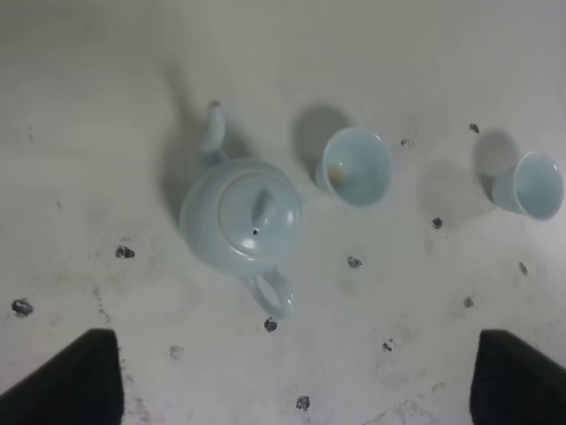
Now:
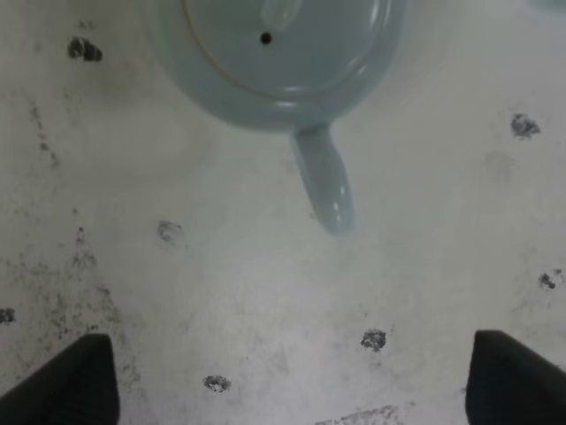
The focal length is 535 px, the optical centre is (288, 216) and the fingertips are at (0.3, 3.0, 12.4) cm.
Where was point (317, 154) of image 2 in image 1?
[273, 280]
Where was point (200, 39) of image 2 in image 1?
[228, 235]
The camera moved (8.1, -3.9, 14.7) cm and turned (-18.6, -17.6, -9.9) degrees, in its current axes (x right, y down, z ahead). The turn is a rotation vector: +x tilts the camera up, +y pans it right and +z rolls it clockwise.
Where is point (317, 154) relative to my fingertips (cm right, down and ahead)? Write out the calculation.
Same point in image 1: (273, 280)
Lens distortion: small
With the camera's turn undone = (273, 280) rotated by (18.6, 17.6, 9.9) degrees = (447, 114)
Parallax in x = 447 - 317 = 130 px
Pixels from centre = 447 - 288 = 159 px
Depth = (focal length * move right - pixels from centre * move ahead) / parallax = (535 * 8.1 - 159 * 14.7) / 130 = (4333.5 - 2337.3) / 130 = 1996.2 / 130 = 15.4 cm
Right of the camera = (x - centre x) * depth / focal length = (317 - 288) * 15.4 / 535 = 0.8 cm
Down from the camera = (y - centre y) * depth / focal length = (154 - 216) * 15.4 / 535 = -1.8 cm
From the fingertips = (right, down, depth) - fingertips = (0.8, -1.8, 15.4) - (0.3, 3.0, 12.4) = (0.5, -4.8, 3.0) cm
If I closed now, would that point be between the fingertips? no
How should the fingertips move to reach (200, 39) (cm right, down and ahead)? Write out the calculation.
Same point in image 1: (228, 235)
Lens distortion: small
With the camera's turn undone = (228, 235) rotated by (18.6, 17.6, 9.9) degrees = (409, 59)
Parallax in x = 409 - 200 = 209 px
Pixels from centre = 409 - 288 = 121 px
Depth = (focal length * move right - pixels from centre * move ahead) / parallax = (535 * 8.1 - 121 * 14.7) / 209 = (4333.5 - 1778.7) / 209 = 2554.8 / 209 = 12.2 cm
Right of the camera = (x - centre x) * depth / focal length = (200 - 288) * 12.2 / 535 = -2.0 cm
Down from the camera = (y - centre y) * depth / focal length = (39 - 216) * 12.2 / 535 = -4.0 cm
From the fingertips = (right, down, depth) - fingertips = (-2.0, -4.0, 12.2) - (0.3, 3.0, 12.4) = (-2.3, -7.0, -0.2) cm
If I closed now, would that point be between the fingertips? no
